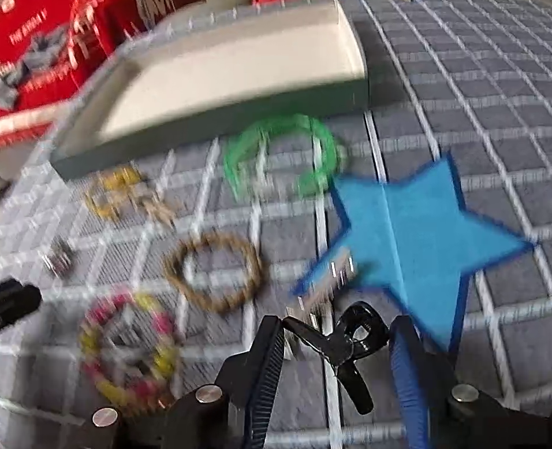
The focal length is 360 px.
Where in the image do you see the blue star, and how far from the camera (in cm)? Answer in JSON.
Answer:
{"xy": [408, 237], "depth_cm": 18.0}

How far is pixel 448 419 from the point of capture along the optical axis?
60 millimetres

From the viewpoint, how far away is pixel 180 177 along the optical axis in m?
0.26

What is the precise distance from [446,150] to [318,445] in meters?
0.19

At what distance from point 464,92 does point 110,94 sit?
38.9 centimetres

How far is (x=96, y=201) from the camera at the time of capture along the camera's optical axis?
0.888ft

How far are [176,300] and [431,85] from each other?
0.25 m

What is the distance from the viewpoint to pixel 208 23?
49.5 cm

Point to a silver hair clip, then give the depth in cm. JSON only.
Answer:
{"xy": [327, 277], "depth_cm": 16.8}

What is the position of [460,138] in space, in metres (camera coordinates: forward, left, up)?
(0.216, -0.125, 0.061)

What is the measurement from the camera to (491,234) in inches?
6.59

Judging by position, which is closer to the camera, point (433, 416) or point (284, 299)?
point (433, 416)

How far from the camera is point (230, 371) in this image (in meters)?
0.08

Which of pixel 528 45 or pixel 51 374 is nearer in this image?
pixel 51 374

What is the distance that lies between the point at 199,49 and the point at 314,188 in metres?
0.30

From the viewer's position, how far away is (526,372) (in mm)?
120

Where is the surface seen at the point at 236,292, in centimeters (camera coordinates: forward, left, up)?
(18.5, 2.1, -3.6)

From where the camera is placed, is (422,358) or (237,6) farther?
(237,6)

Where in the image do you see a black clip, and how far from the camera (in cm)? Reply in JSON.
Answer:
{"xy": [350, 352], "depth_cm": 11.2}

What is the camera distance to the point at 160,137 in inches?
10.50
